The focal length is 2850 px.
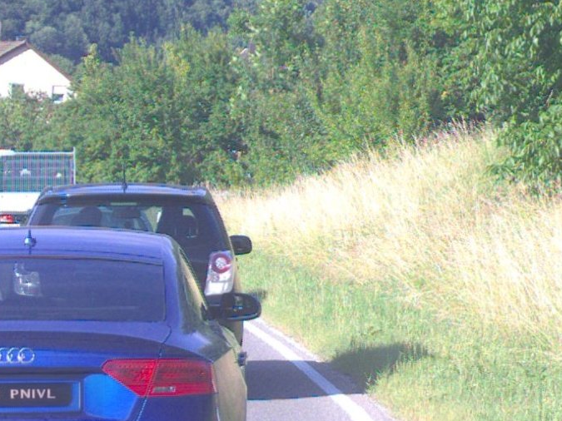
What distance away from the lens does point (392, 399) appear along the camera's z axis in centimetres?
2125

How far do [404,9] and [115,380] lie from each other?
204 feet

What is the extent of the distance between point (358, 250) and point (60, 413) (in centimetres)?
3046

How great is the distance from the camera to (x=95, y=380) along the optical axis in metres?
10.8

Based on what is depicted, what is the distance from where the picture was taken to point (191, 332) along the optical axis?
11086 mm

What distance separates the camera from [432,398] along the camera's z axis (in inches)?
800

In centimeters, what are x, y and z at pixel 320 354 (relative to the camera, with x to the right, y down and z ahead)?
(38, 136, 2725)

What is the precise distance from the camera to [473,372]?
21.3 meters

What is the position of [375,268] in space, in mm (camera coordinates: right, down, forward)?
(1261, 765, 38147)

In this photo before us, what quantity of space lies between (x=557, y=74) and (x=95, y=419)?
32181 millimetres

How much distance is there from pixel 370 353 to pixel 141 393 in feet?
47.5

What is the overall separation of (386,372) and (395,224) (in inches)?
704

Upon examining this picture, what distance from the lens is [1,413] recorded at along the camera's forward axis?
10.8 meters

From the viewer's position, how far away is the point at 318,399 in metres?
21.2

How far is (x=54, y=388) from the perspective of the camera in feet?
35.5

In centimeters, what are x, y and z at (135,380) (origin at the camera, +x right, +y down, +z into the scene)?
(-55, 64, 1077)

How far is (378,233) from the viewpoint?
41.0m
